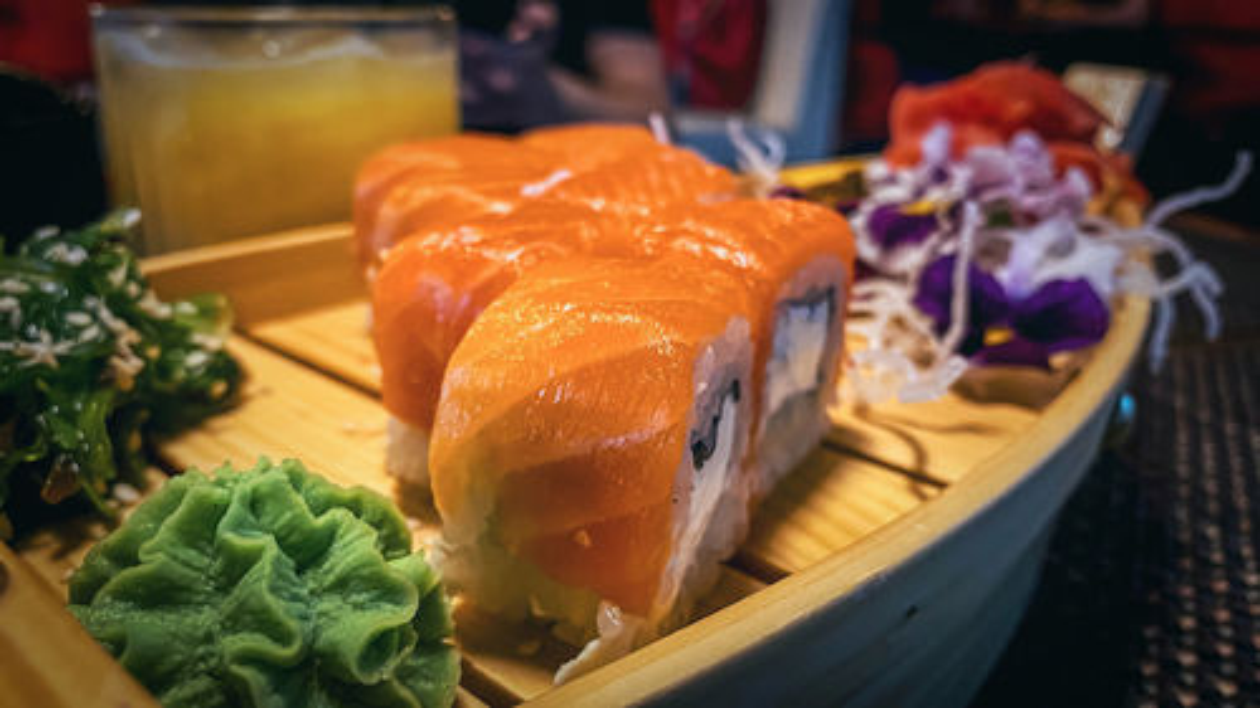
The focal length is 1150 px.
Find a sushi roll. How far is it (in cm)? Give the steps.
Position in the image: (595, 447)
Opposite edges: (560, 679), (641, 265)
Span in pixels = sqrt((641 - 560)**2 + (679 - 265)**2) = 422 px
True span ~ 4.7 cm
Depth = focal length * true span / span in pixels = 1150 * 4.7 / 422 = 12.8 cm
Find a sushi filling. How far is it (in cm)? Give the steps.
Position in the image: (709, 482)
Opposite edges: (671, 603), (734, 381)
Span in pixels = sqrt((734 - 671)**2 + (603 - 381)**2) = 231 px
True span ~ 2.8 cm
Depth = focal length * true span / span in pixels = 1150 * 2.8 / 231 = 13.9 cm
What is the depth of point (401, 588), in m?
0.116
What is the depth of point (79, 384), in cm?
15.5
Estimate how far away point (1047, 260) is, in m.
0.229
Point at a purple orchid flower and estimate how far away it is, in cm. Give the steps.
Position in the image: (1014, 316)
Opposite edges: (916, 301), (1105, 331)
Span in pixels = sqrt((1105 - 916)**2 + (331 - 301)**2) = 191 px
True span ~ 3.4 cm
Depth = focal length * true span / span in pixels = 1150 * 3.4 / 191 = 20.5 cm
